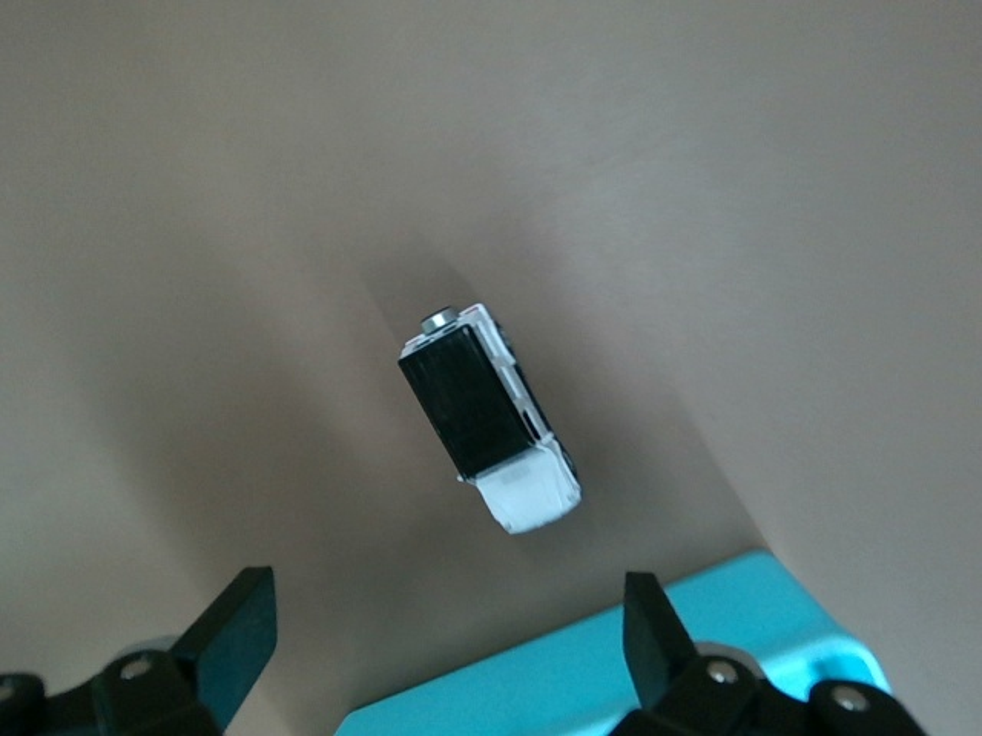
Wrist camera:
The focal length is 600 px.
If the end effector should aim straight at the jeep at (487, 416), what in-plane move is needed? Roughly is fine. 0in to the right and 1in up.
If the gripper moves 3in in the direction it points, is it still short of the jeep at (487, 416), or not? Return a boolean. true
